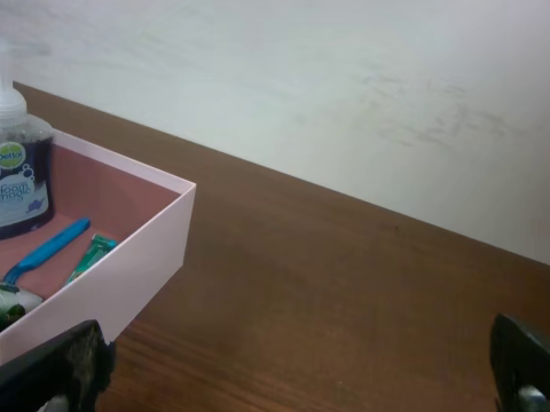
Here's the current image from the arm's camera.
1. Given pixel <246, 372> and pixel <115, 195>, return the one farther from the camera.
The farther one is pixel <115, 195>.
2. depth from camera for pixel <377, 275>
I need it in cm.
I'd say 45.3 cm.
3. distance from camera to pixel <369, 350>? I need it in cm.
Roughly 34.3 cm.
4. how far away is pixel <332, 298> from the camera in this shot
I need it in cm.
Depth: 39.5 cm.
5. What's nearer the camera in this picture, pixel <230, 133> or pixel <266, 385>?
That would be pixel <266, 385>.
